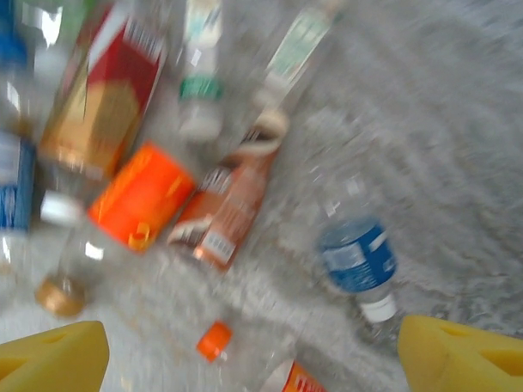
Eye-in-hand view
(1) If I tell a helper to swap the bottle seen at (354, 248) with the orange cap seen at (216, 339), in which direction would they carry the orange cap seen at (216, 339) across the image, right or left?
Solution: right
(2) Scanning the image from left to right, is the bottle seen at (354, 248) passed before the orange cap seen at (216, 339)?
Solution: no
